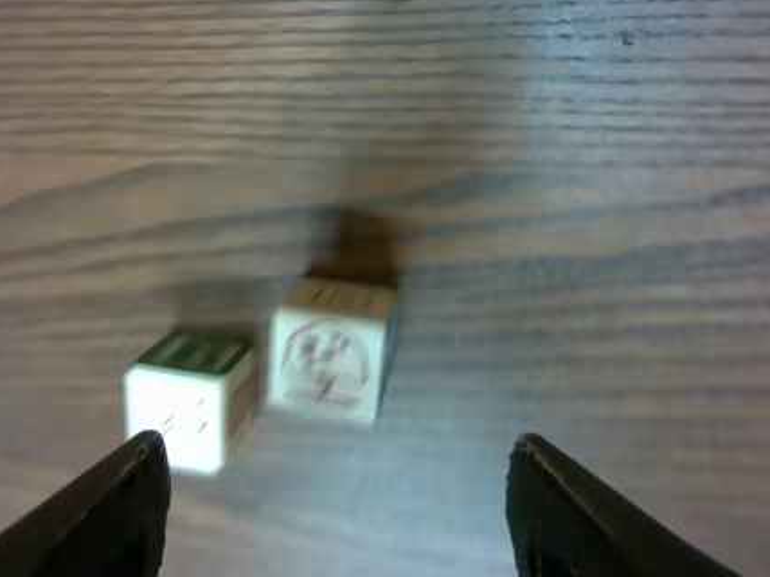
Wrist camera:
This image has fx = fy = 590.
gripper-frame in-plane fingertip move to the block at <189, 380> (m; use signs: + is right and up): (-0.04, -0.03)
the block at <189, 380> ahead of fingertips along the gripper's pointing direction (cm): 6
